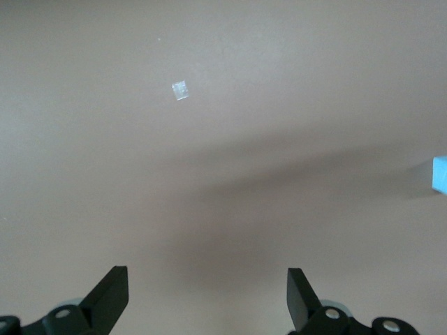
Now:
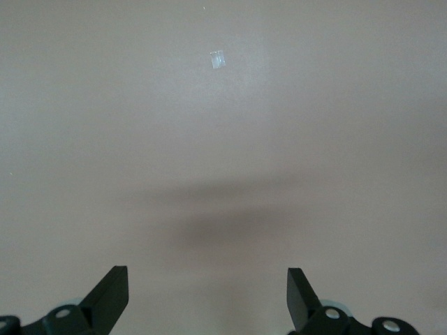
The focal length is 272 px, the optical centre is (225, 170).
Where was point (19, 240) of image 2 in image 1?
[24, 276]
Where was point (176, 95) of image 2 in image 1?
[145, 132]
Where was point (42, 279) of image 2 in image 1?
[51, 308]
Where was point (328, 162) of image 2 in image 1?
[307, 182]
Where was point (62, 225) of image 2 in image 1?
[60, 261]
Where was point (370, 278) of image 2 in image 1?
[362, 288]
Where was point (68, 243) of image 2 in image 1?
[67, 276]
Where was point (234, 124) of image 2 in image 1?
[206, 154]
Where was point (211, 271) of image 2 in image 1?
[203, 292]
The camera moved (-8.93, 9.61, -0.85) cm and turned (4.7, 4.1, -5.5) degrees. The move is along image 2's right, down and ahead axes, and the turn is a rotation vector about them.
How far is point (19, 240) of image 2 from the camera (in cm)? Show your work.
In image 1: (24, 276)
Lens distortion: small
Without the rotation = (24, 276) rotated by (-4.7, -4.1, 5.5) degrees = (-27, 287)
Parallax in y = 287 - 240 = 47 px
Pixels from centre = 287 - 170 = 117 px
Depth = (focal length × move down - pixels from centre × move ahead) / parallax = (272 × 9.61 - 117 × (-0.85)) / 47 = (2613.92 - (-99.45)) / 47 = 2713.37 / 47 = 57.7 cm
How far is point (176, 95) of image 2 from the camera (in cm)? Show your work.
In image 1: (145, 132)
Lens distortion: small
Without the rotation = (145, 132) rotated by (-4.7, -4.1, 5.5) degrees = (127, 145)
Parallax in y = 145 - 95 = 50 px
Pixels from centre = 145 - 170 = -25 px
Depth = (focal length × move down - pixels from centre × move ahead) / parallax = (272 × 9.61 - (-25) × (-0.85)) / 50 = (2613.92 - 21.25) / 50 = 2592.67 / 50 = 51.9 cm
